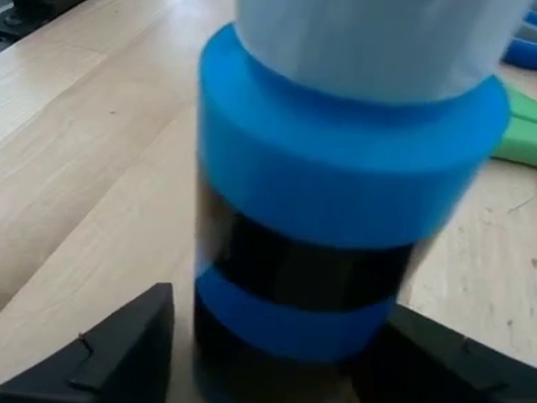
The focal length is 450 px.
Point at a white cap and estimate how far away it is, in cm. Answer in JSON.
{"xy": [393, 39], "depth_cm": 4.2}
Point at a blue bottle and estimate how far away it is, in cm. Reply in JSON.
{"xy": [344, 145], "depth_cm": 4.6}
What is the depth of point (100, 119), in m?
0.149
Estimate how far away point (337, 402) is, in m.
0.096
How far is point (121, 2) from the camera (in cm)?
20.4
